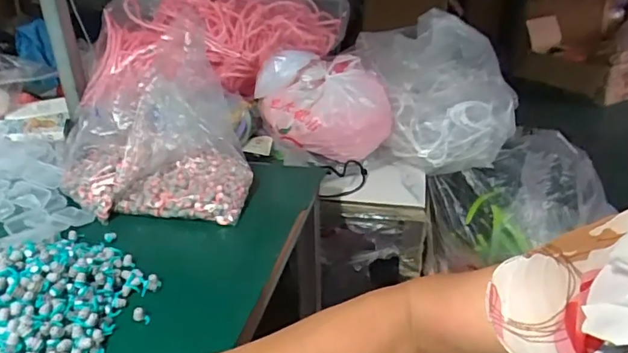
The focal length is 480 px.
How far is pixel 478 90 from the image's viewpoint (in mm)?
991

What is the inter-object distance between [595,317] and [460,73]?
80.4cm

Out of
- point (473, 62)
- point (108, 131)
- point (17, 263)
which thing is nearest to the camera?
point (17, 263)

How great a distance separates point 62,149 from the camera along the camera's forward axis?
2.555 ft

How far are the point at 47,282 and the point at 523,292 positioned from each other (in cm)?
44.4

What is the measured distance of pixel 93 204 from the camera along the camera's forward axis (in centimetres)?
68.7

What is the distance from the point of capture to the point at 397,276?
1.039 metres

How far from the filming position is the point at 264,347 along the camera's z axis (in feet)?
1.280

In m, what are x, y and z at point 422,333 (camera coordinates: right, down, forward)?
(0.089, 0.129, 0.390)

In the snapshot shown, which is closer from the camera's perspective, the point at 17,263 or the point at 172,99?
the point at 17,263

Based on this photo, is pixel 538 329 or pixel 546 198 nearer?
pixel 538 329

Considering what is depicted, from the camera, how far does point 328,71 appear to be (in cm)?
94.5

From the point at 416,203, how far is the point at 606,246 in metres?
0.613

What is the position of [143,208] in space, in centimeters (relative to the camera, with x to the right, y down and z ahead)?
(-24.7, 4.7, 68.8)

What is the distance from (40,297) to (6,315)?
1.20 inches

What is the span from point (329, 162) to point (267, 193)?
0.139 metres

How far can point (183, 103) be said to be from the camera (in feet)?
2.373

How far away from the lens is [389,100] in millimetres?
989

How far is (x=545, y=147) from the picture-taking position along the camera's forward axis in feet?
2.977

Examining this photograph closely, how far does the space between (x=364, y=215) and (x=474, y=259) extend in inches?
10.60

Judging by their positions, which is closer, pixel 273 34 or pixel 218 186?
pixel 218 186

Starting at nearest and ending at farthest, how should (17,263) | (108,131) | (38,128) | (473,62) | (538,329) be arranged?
(538,329) < (17,263) < (108,131) < (38,128) < (473,62)

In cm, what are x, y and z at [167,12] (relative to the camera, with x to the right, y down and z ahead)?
(-28.7, -32.3, 93.3)
